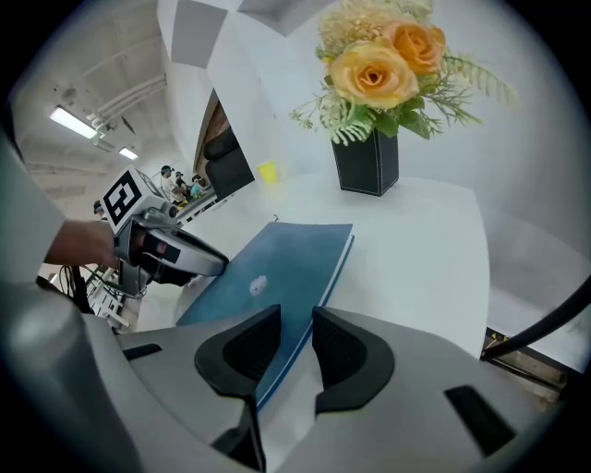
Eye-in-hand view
Estimate how far the surface at (196, 152) lies from the surface at (259, 357) in the physical scene. (in metres)
2.950 m.
In this image, which is closer: the surface at (416, 315) or the surface at (356, 253)?
The surface at (416, 315).
Okay, how far behind the surface at (297, 217) does the surface at (196, 152) sit (metres)?
1.636 m.
What distance is the surface at (259, 357) from the camera at (metres)?
0.073 m.
State how much farther from the camera the surface at (207, 229) is than the surface at (350, 166). (in metres)
0.153 m.
Could you tell me how far apart the surface at (356, 253) and the surface at (207, 229) really are (metres)?
0.401 m.
Using depth, how far is the surface at (416, 315) from the surface at (297, 217) (metres)?
0.212 m.
